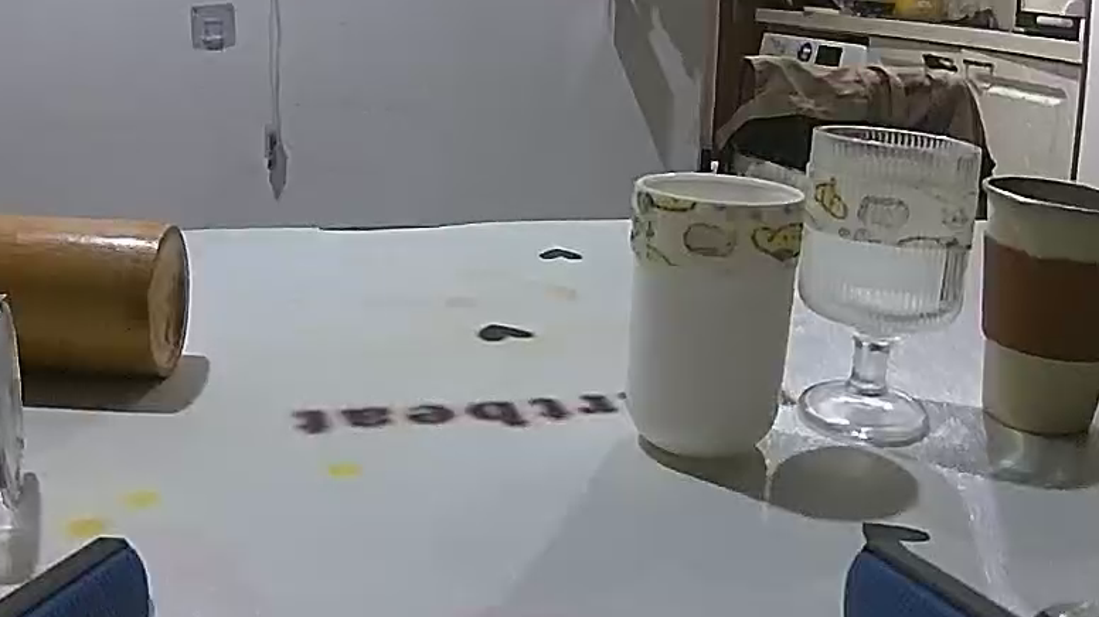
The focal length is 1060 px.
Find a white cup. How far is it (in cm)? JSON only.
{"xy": [714, 244], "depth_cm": 36.7}
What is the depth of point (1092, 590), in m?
0.298
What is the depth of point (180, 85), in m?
1.272
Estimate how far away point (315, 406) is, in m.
0.441
